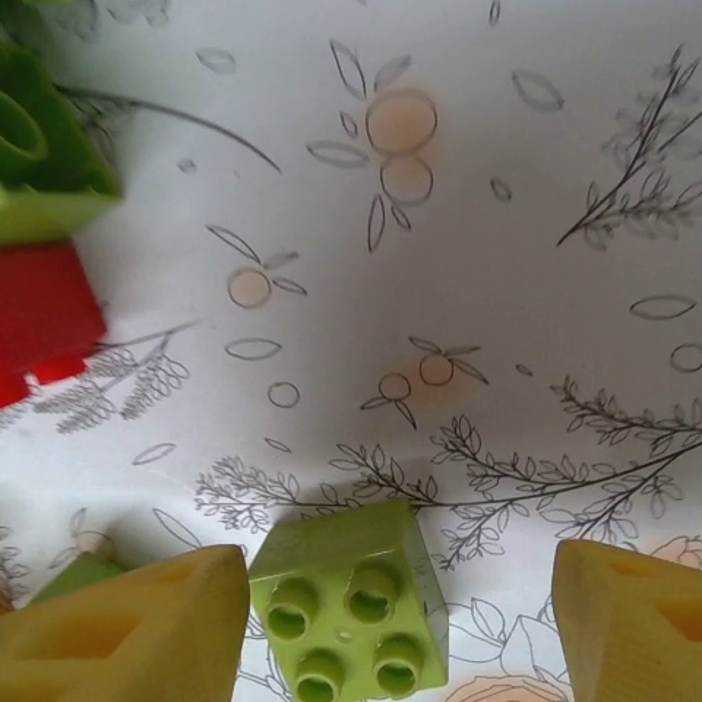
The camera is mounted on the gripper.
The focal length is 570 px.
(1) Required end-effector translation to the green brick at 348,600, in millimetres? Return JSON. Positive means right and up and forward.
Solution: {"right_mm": -9, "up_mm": -12, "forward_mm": 4}
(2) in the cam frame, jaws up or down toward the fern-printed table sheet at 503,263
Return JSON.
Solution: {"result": "up"}
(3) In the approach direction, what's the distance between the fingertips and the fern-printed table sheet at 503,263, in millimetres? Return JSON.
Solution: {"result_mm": 34}
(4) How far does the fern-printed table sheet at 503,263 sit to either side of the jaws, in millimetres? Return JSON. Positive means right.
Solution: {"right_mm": 20}
